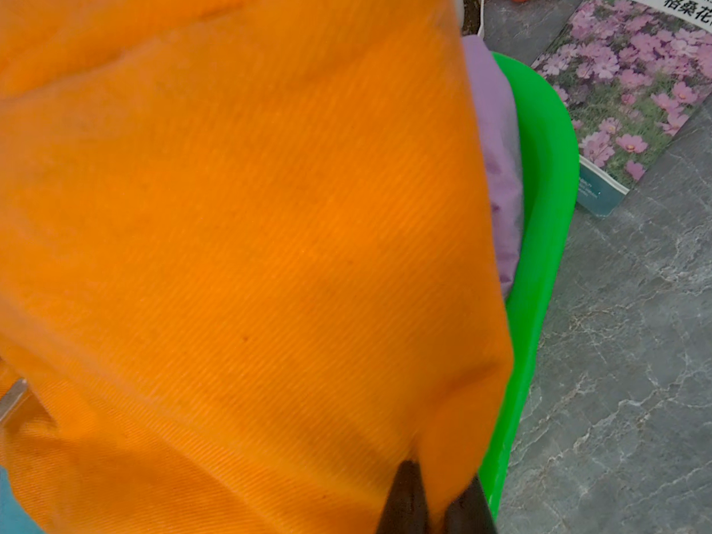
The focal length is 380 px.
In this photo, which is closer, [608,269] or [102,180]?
[102,180]

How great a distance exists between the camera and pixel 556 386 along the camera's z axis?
225mm

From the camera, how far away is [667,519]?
184 mm

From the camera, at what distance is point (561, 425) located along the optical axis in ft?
0.722

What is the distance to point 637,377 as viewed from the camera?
20.3 cm

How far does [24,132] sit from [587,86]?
28.2 cm

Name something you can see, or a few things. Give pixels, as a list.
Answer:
- small metal clasp (1, 407)

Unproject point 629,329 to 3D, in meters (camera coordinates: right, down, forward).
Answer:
(0.169, 0.036, 0.209)

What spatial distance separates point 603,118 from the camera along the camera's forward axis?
0.230m

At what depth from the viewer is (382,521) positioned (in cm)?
7.3

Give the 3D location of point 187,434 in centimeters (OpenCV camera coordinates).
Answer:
(-3.9, 3.8, 10.2)

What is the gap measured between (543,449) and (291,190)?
0.233m

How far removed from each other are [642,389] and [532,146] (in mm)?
151

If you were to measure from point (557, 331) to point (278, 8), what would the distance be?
23.3 centimetres

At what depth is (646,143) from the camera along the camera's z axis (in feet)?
0.709

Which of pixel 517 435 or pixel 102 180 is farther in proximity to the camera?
pixel 517 435

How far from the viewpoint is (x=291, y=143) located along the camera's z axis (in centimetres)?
6.7

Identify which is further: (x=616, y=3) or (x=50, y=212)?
(x=616, y=3)
